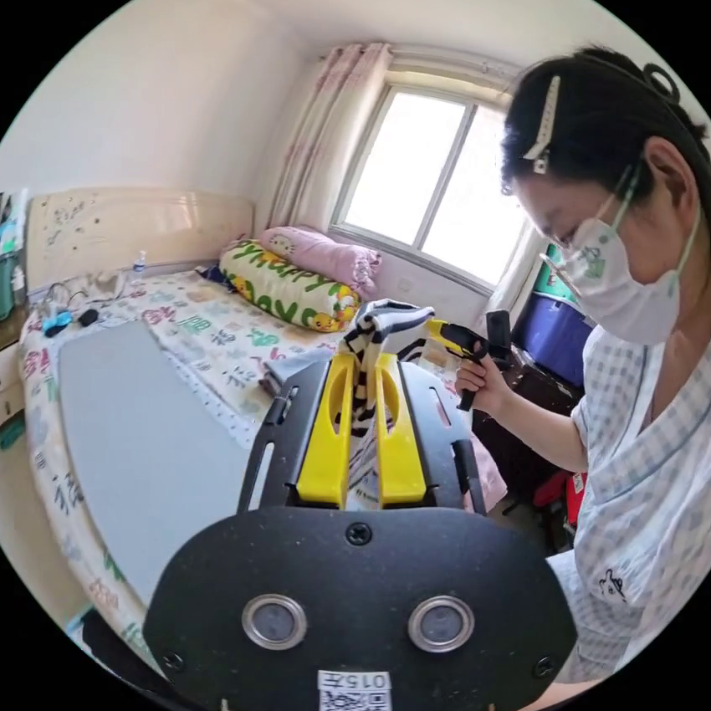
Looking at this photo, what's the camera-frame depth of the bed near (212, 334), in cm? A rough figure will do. approximately 97 cm
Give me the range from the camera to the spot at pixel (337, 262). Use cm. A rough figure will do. approximately 131 cm
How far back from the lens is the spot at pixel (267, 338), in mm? approximately 1106 mm
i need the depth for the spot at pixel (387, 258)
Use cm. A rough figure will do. approximately 167 cm
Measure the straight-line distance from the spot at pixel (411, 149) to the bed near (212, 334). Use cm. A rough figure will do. approximately 198 cm
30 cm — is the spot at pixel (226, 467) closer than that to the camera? no
